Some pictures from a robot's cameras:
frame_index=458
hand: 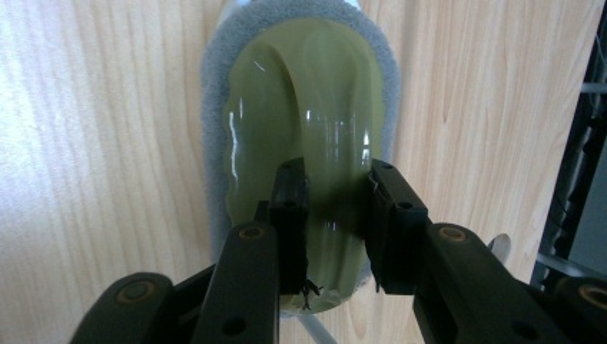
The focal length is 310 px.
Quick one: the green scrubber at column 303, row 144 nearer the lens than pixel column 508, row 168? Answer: yep
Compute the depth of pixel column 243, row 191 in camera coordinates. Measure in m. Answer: around 0.117m
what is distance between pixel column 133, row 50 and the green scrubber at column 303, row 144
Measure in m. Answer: around 0.086m
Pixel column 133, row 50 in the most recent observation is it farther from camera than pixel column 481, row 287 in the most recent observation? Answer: yep
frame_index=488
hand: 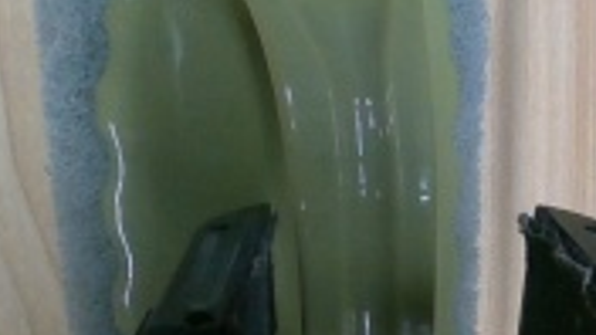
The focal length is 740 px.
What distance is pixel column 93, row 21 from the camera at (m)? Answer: around 0.111m
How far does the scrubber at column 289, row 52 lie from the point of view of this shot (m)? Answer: around 0.091m
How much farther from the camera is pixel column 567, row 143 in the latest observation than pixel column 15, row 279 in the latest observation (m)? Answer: around 0.066m
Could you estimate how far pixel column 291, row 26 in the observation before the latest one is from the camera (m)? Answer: around 0.098m
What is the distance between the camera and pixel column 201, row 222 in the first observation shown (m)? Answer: around 0.157m
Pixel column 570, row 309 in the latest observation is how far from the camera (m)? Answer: around 0.086m
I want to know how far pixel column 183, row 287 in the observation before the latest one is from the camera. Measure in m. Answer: around 0.065m
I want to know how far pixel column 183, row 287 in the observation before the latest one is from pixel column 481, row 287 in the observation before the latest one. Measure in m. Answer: around 0.057m
